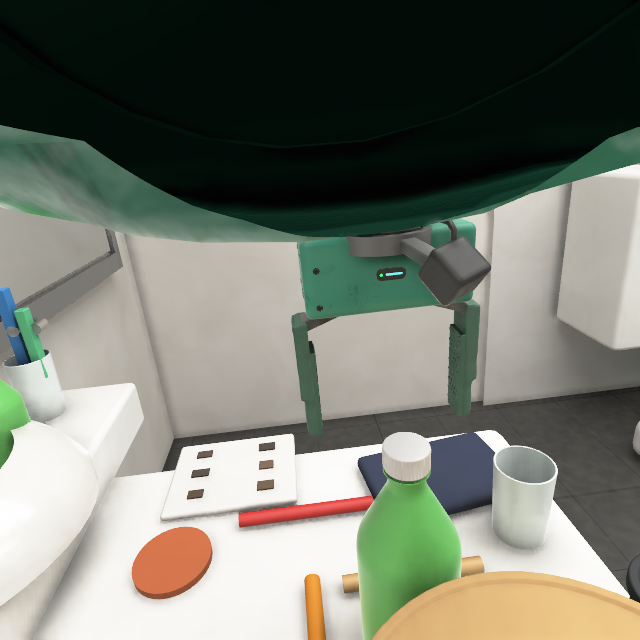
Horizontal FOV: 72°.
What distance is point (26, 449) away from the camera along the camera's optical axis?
0.464m

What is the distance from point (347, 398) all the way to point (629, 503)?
1.172m

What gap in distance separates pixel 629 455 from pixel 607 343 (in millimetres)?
493

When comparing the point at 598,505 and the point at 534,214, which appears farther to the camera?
the point at 534,214

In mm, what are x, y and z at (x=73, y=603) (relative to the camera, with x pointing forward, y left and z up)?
(444, 251, -289)

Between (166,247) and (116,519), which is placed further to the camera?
(166,247)

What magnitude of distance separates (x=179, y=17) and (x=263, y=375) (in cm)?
208.3

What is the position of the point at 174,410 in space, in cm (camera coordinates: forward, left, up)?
(210.0, 70.0, -43.5)

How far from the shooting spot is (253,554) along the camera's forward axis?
0.481 m

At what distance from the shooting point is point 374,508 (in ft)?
1.017

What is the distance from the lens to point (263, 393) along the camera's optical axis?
6.926 feet

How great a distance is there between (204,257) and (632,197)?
160.8cm

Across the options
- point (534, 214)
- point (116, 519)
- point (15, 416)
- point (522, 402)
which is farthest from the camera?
point (522, 402)

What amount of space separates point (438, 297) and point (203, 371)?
193.3cm

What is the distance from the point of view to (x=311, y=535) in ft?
1.636

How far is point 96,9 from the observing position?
0.030 m

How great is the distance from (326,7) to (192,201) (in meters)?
0.016

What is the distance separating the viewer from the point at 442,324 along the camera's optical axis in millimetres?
2068

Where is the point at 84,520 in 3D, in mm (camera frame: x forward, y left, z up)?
(449, 242, -206)

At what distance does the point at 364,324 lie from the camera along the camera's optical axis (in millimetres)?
2032

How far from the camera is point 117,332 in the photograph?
162.1 cm

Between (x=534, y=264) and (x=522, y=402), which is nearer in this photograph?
(x=534, y=264)

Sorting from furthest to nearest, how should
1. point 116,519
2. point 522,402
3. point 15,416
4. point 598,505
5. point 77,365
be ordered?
point 522,402
point 598,505
point 77,365
point 116,519
point 15,416
